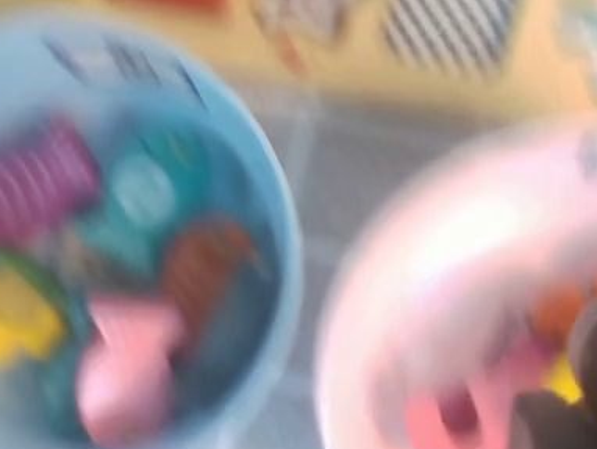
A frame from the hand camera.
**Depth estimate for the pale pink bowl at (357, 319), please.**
about 22.2 centimetres

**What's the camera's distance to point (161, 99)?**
about 24.8 centimetres

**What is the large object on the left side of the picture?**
It is a round, open container with several colourful objects inside it.

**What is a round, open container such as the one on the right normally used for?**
Holding or storing items

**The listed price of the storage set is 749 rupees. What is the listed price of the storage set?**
749 rupees

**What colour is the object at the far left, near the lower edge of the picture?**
The object is yellow.

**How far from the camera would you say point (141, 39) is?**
about 22.0 centimetres

